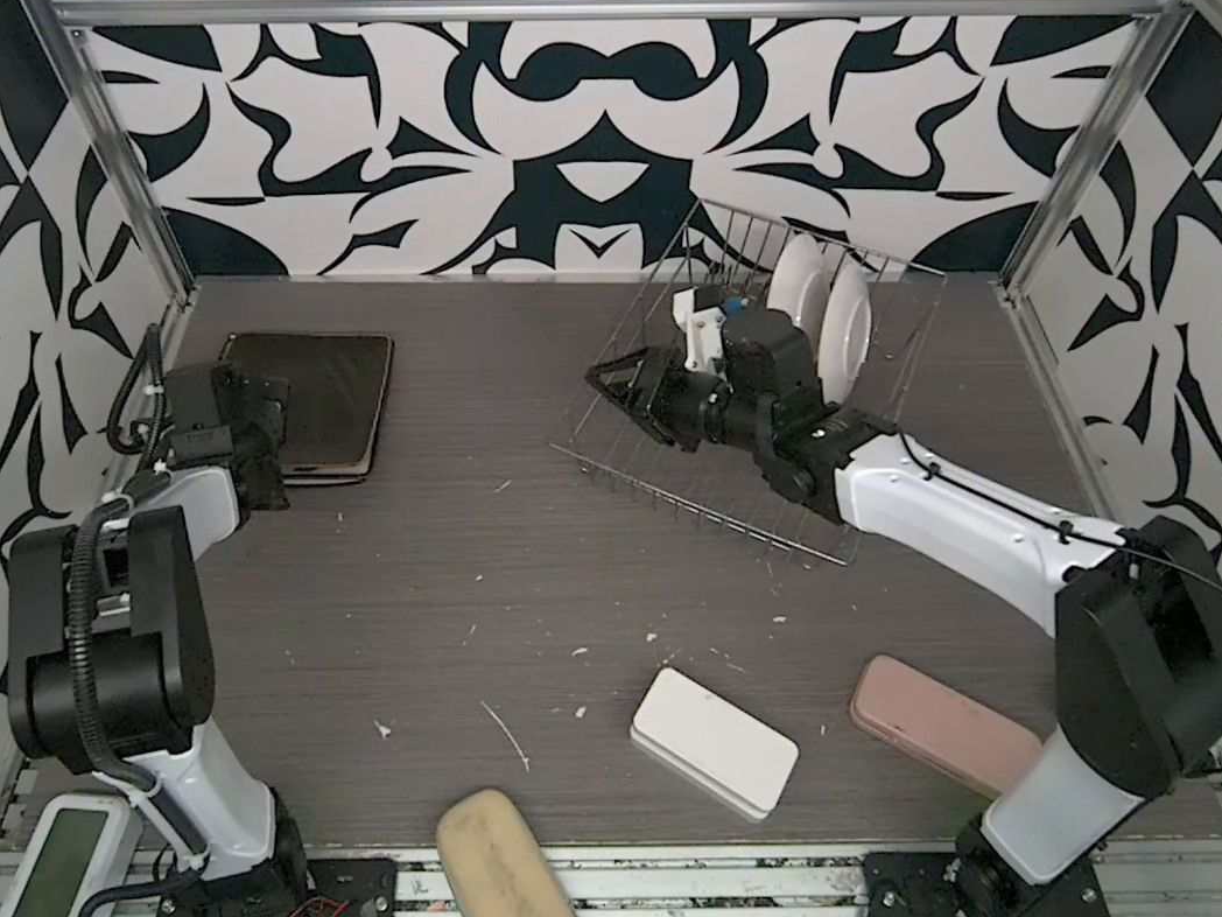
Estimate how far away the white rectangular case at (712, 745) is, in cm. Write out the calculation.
Actual size ≈ 14.2 cm
Endpoints: (640, 703), (784, 787)
Size in pixels = √((784 - 640)² + (787 - 703)²) = 167 px
Focal length ≈ 880 px
Depth = focal length · actual size / size in pixels = 880 · 14.2 / 167 = 74.8 cm
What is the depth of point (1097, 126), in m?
1.075
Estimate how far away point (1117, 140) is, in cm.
108.6
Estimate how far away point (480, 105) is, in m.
1.093
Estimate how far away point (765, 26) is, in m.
1.014
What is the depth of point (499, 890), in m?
0.724
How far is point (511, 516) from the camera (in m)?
1.012
